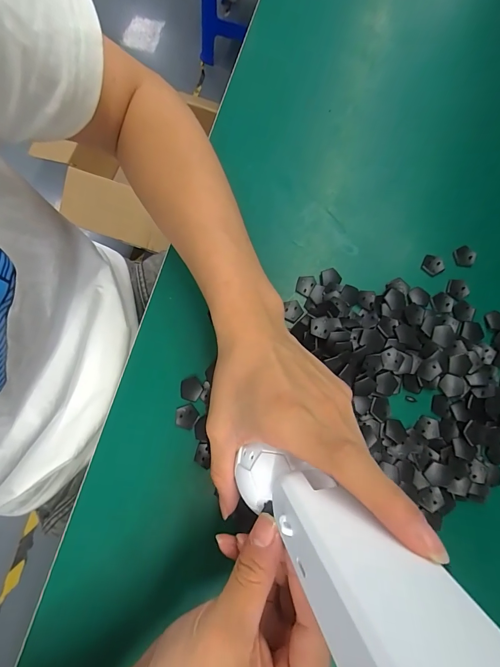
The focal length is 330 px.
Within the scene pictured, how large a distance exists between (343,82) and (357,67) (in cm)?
2.2

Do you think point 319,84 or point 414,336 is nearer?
point 414,336

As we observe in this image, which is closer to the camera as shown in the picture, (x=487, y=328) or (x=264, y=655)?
(x=264, y=655)

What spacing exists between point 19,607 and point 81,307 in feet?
3.468

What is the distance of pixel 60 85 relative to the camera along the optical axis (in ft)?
0.657

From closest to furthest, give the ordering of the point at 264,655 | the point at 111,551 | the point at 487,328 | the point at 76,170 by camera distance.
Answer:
the point at 264,655
the point at 111,551
the point at 487,328
the point at 76,170

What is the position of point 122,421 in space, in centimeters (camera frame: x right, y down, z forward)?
(-11.4, 7.9, 29.5)

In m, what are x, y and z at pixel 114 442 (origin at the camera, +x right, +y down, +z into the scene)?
(-0.118, 0.095, 0.290)

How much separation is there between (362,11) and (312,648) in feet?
1.726

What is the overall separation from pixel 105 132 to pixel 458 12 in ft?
1.282

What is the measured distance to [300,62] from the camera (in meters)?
0.350

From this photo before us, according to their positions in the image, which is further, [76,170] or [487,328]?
[76,170]

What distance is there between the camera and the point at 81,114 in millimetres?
220

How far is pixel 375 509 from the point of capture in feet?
0.427

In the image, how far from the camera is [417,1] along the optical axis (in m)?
0.353

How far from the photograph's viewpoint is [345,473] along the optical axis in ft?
0.457

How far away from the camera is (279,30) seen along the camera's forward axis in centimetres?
34.1

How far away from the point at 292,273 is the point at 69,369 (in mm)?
254

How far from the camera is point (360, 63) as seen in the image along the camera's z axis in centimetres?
34.0

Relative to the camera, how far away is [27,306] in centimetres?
26.2

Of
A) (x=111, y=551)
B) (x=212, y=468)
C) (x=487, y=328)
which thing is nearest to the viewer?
(x=212, y=468)

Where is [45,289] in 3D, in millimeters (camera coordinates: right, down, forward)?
(-182, -39, 296)

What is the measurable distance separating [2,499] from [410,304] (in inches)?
16.66
